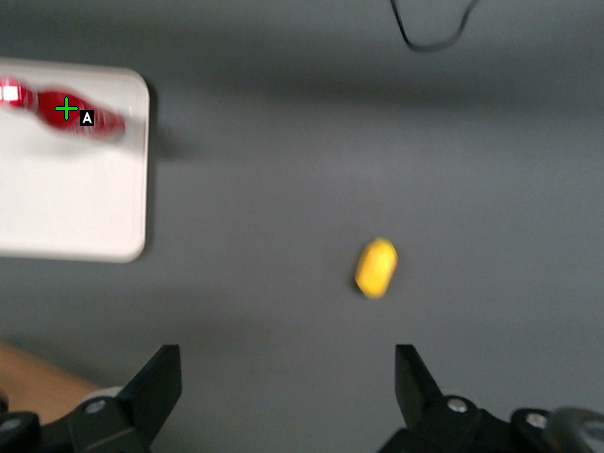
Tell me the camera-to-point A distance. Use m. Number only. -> 0.401
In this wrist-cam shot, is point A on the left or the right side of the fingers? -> left
